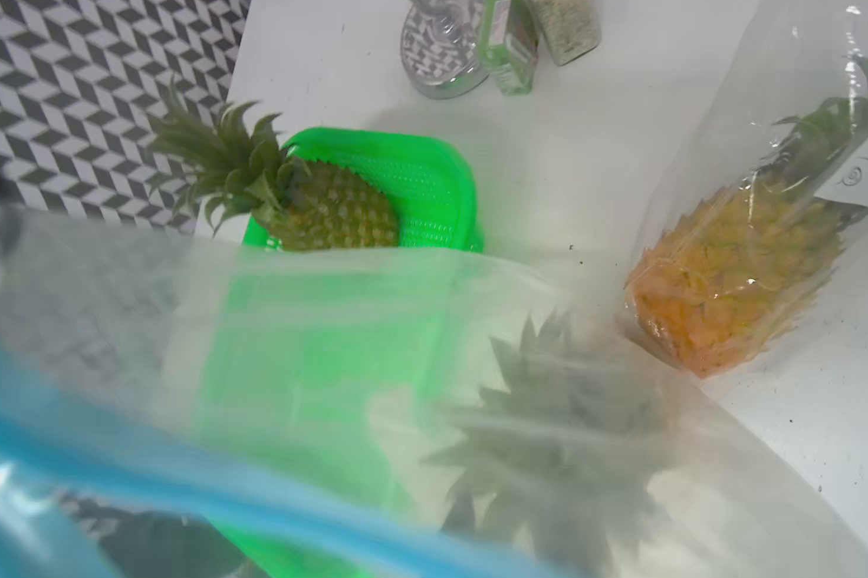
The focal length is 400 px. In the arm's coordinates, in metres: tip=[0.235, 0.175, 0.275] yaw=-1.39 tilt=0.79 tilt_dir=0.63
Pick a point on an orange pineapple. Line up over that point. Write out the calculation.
Orange pineapple: at (747, 260)
Where the gripper would land: (612, 424)
Error right in the image ≈ 0.088 m
Error up in the image ≈ 0.094 m
Image right, in the arm's axes = (cos(yaw), sin(yaw)) = (cos(-1.39), sin(-1.39)) = (0.180, -0.984)
Image up, in the arm's axes = (-sin(yaw), cos(yaw)) = (0.984, 0.180)
Move = error right × image right + error up × image up = 0.088 × (0.180, -0.984) + 0.094 × (0.984, 0.180) = (0.108, -0.070) m
Target = tip + move = (0.235, 0.175) + (0.108, -0.070) = (0.343, 0.105) m
Distance to move = √(0.108² + (-0.070)²) = 0.129 m
Lined up to begin with (within 0.02 m)? 0.129 ≥ 0.02, so no
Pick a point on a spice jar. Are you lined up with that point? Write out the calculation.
Spice jar: at (559, 9)
Where the gripper would land: (612, 424)
Error right in the image ≈ -0.016 m
Error up in the image ≈ 0.333 m
Image right, in the arm's axes = (cos(yaw), sin(yaw)) = (cos(-1.39), sin(-1.39)) = (0.180, -0.984)
Image up, in the arm's axes = (-sin(yaw), cos(yaw)) = (0.984, 0.180)
Move = error right × image right + error up × image up = -0.016 × (0.180, -0.984) + 0.333 × (0.984, 0.180) = (0.325, 0.076) m
Target = tip + move = (0.235, 0.175) + (0.325, 0.076) = (0.560, 0.251) m
Distance to move = √(0.325² + 0.076²) = 0.334 m
Lined up (within 0.02 m)? 0.334 ≥ 0.02, so no
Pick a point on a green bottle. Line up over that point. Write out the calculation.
Green bottle: at (511, 34)
Where the gripper would land: (612, 424)
Error right in the image ≈ -0.061 m
Error up in the image ≈ 0.323 m
Image right, in the arm's axes = (cos(yaw), sin(yaw)) = (cos(-1.39), sin(-1.39)) = (0.180, -0.984)
Image up, in the arm's axes = (-sin(yaw), cos(yaw)) = (0.984, 0.180)
Move = error right × image right + error up × image up = -0.061 × (0.180, -0.984) + 0.323 × (0.984, 0.180) = (0.307, 0.118) m
Target = tip + move = (0.235, 0.175) + (0.307, 0.118) = (0.542, 0.293) m
Distance to move = √(0.307² + 0.118²) = 0.329 m
Lined up to begin with (within 0.02 m)? 0.329 ≥ 0.02, so no
